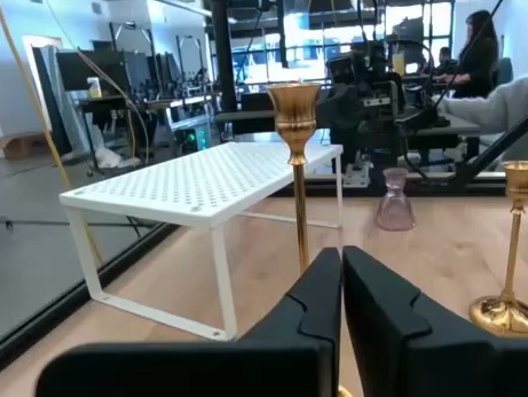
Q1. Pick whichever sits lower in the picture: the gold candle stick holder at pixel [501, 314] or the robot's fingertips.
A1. The gold candle stick holder at pixel [501, 314]

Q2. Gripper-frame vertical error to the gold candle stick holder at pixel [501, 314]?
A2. Down 17.5 centimetres

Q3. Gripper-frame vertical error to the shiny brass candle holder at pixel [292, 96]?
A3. Up 3.7 centimetres

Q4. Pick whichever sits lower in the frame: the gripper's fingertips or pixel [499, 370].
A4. Pixel [499, 370]

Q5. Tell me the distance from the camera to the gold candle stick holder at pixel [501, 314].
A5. 35.5 centimetres

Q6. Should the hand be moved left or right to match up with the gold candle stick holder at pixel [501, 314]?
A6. Right

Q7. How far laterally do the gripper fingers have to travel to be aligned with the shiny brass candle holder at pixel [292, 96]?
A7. Left 1.5 centimetres

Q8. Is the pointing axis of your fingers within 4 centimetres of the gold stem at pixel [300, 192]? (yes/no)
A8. Yes

